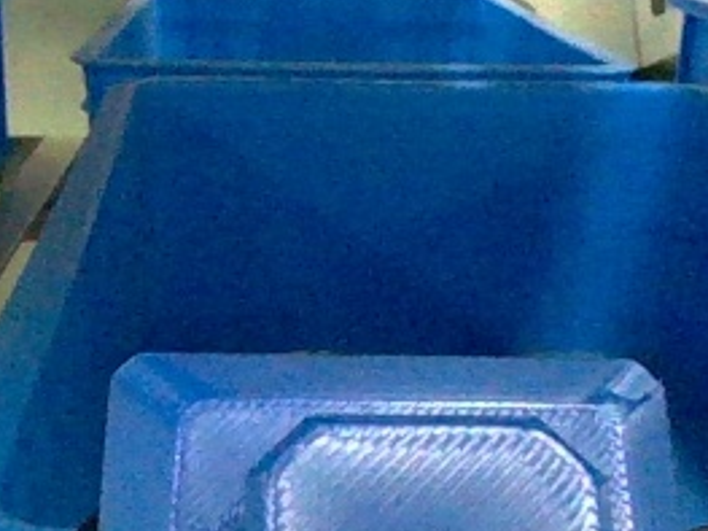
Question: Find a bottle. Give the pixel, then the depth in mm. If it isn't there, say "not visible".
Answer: not visible

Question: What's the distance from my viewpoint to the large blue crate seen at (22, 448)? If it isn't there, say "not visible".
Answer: 223 mm.

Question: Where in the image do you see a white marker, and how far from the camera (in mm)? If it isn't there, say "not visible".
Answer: not visible

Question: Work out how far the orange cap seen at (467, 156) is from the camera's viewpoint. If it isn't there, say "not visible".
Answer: not visible

